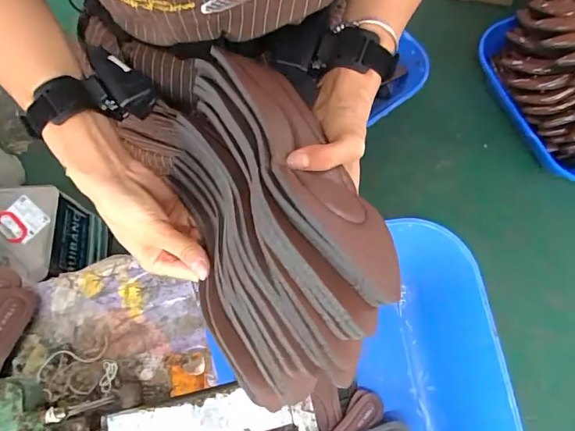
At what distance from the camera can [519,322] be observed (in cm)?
127.3

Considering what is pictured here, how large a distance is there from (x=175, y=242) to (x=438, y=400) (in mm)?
685

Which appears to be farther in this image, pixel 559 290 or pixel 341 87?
pixel 559 290

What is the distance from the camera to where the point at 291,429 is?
0.389m

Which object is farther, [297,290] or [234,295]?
[234,295]

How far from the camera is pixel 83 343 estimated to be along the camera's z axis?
60.4 cm

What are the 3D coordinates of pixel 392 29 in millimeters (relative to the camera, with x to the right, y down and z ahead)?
(90, -159, 372)

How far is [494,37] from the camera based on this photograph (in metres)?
1.399

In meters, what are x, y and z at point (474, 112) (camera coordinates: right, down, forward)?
(0.661, -0.366, 1.535)

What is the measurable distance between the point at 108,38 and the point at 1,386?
0.346 meters

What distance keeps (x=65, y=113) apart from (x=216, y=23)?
0.144m

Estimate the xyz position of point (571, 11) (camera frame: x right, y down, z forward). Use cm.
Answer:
(73.3, -52.8, 112.2)

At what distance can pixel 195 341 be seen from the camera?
605 millimetres

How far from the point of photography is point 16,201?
3.368 feet

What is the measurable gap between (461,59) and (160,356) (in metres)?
1.523

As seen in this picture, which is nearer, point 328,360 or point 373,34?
point 328,360

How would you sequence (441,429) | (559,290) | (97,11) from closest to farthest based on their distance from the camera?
(97,11) < (441,429) < (559,290)

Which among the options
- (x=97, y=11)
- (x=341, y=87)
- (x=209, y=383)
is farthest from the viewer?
(x=209, y=383)

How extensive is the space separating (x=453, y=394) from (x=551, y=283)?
2.393ft

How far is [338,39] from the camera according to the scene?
0.387 metres

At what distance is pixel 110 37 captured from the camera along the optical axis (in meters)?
0.444

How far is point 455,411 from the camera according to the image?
794 millimetres

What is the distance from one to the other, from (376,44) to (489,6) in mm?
1585
